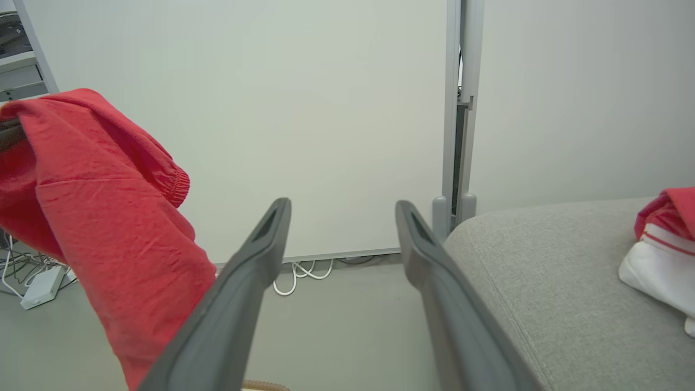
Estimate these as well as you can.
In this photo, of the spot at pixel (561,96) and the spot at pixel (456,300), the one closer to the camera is the spot at pixel (456,300).
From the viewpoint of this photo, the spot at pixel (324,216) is 768 mm away.
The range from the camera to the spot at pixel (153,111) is 648 mm.
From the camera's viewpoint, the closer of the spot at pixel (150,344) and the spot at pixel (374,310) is the spot at pixel (150,344).
